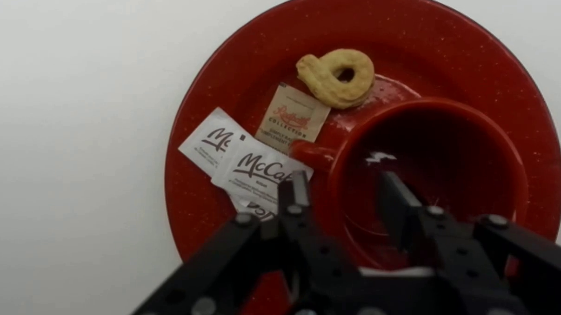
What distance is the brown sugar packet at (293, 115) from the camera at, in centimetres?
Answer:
roughly 24.7cm
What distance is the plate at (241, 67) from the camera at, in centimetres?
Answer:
roughly 24.7cm
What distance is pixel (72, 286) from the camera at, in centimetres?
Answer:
roughly 26.7cm
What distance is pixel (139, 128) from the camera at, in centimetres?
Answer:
roughly 26.5cm
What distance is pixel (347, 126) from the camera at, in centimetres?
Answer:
roughly 24.4cm
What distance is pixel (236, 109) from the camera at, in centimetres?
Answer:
roughly 24.9cm
